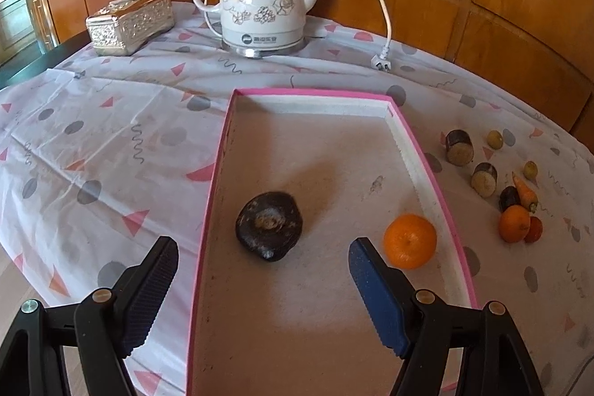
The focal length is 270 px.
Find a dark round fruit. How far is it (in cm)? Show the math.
Pixel: (269, 232)
Opposite edges: (247, 248), (294, 199)
Size in pixels = √((294 - 247)² + (248 - 199)²) = 68 px
Physical size ≈ 4.7 cm
Depth = focal length × physical size / size in pixels = 270 × 4.7 / 68 = 18.7 cm
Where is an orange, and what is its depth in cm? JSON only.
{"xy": [410, 240], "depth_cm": 16.4}
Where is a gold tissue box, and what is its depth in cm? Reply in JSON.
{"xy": [129, 22], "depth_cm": 43.3}
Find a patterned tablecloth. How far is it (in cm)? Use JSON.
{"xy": [95, 140], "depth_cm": 28.9}
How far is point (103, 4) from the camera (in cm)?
70.1
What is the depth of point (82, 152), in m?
0.274
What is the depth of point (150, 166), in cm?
25.9
